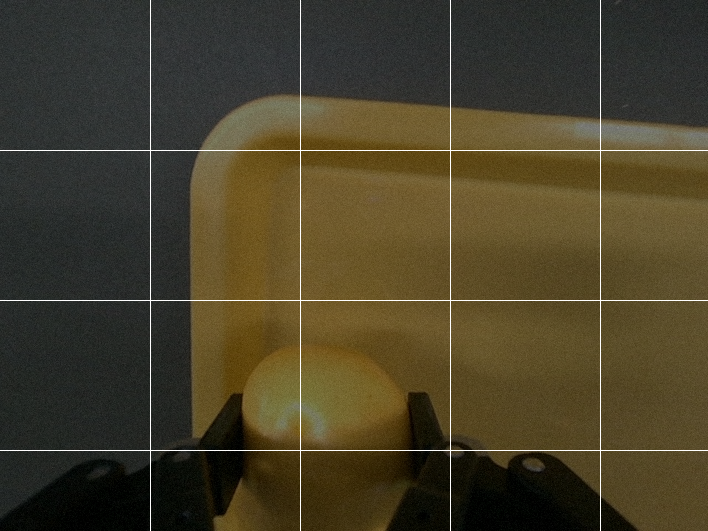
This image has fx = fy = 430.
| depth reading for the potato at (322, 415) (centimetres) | 13.5 |
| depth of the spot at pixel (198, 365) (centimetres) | 17.7 |
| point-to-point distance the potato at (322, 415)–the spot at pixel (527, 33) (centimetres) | 16.4 |
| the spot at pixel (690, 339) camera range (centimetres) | 18.6 |
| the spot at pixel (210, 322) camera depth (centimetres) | 17.3 |
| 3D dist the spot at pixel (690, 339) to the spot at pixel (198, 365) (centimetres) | 21.2 |
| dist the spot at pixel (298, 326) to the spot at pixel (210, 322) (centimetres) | 4.0 |
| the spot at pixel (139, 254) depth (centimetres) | 19.9 |
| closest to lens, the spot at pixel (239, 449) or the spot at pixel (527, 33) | spot at pixel (239, 449) |
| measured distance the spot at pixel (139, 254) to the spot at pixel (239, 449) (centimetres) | 10.9 |
